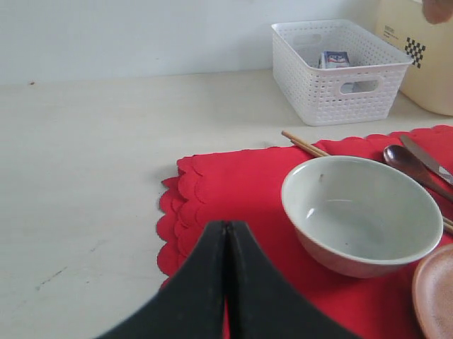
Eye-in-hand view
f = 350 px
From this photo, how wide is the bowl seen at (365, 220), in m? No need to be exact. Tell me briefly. Width-wise, the bowl seen at (365, 220) comes in at 0.12 m.
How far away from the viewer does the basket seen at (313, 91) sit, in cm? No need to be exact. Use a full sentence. The camera sees the basket seen at (313, 91) at a depth of 47 cm.
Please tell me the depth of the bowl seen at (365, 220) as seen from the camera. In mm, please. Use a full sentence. The range from the camera to the bowl seen at (365, 220) is 346 mm.
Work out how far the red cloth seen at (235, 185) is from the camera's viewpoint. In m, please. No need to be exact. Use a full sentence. The camera sees the red cloth seen at (235, 185) at a depth of 0.39 m.
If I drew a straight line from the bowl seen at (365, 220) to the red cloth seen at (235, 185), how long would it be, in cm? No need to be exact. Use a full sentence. A string stretched from the bowl seen at (365, 220) to the red cloth seen at (235, 185) would measure 14 cm.
